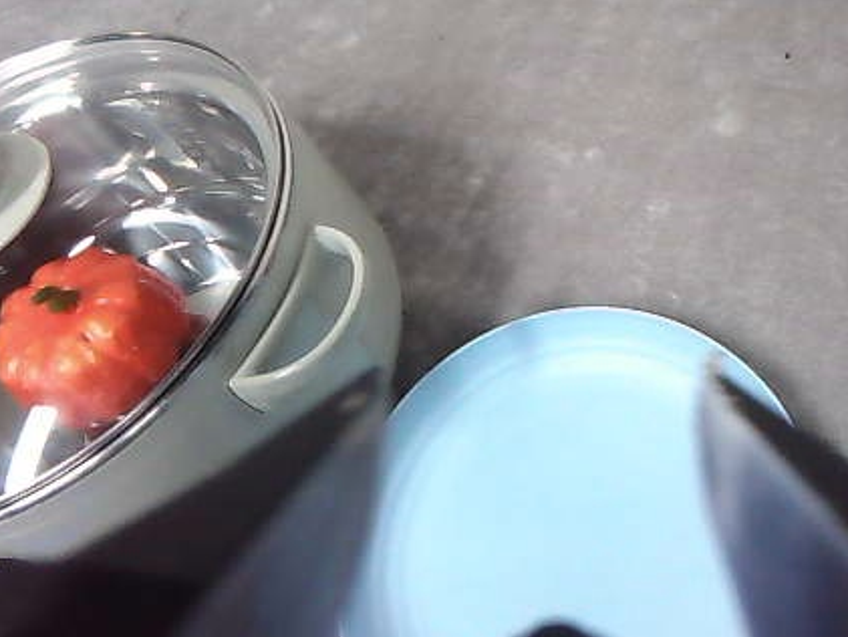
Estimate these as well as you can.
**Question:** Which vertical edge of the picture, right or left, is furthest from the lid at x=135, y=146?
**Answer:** Right

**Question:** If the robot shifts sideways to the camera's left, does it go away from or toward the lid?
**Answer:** Toward

